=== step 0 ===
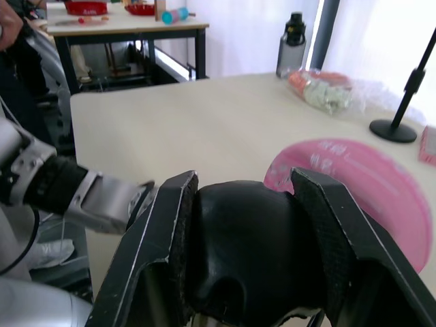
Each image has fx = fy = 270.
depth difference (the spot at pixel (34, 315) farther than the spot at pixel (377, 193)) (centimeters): 15.4
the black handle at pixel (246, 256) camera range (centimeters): 6.8
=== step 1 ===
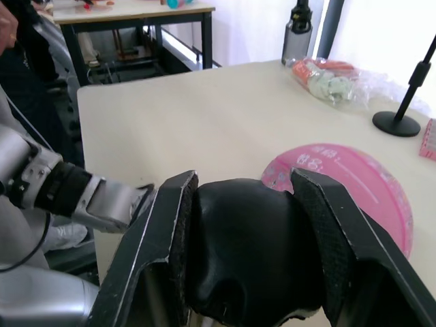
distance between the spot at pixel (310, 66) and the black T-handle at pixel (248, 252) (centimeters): 81.6
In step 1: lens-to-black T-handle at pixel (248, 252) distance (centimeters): 6.9
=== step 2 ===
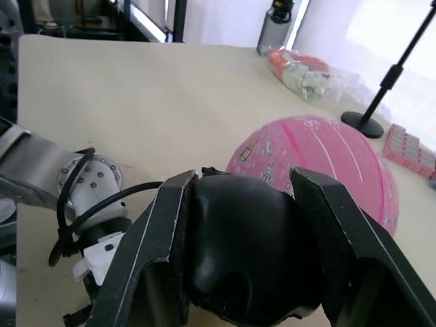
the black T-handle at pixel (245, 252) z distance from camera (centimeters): 6.6
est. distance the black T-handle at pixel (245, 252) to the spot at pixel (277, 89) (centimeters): 70.7
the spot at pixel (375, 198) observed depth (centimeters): 22.9
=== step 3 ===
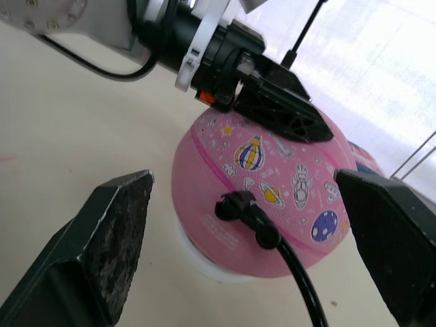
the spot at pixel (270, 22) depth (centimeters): 84.7
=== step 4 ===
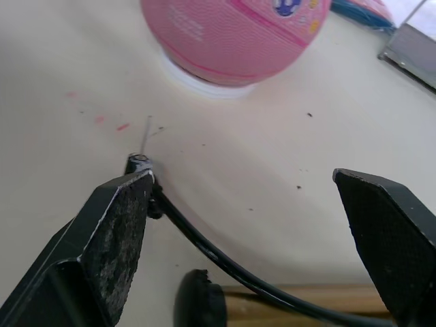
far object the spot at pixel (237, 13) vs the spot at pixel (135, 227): spot at pixel (237, 13)
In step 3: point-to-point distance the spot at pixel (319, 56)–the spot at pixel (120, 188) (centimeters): 83.6
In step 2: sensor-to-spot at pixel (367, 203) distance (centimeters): 22.6
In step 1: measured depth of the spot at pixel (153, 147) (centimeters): 57.3
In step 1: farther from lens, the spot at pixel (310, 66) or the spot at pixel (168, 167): spot at pixel (310, 66)
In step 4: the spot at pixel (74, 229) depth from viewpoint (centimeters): 6.1
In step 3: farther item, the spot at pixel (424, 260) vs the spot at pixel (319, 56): spot at pixel (319, 56)
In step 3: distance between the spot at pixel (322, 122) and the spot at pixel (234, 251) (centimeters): 11.4
